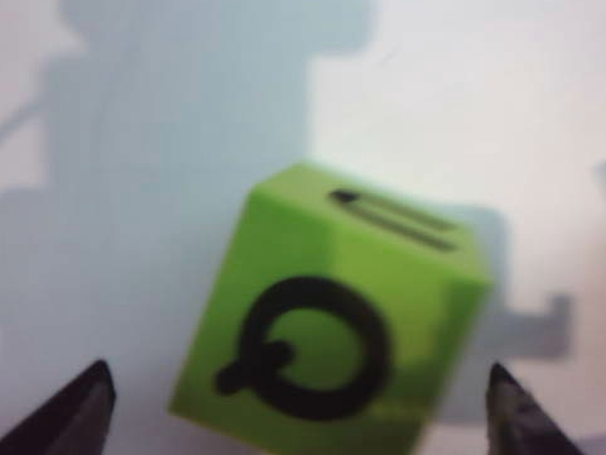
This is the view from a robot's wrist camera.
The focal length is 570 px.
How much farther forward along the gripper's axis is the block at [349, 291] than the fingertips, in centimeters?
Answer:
Around 2.1 centimetres to go.
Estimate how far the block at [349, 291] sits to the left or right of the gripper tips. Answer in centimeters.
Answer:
Roughly 0.8 centimetres right.
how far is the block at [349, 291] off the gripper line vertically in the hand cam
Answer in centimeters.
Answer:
About 0.1 centimetres up.
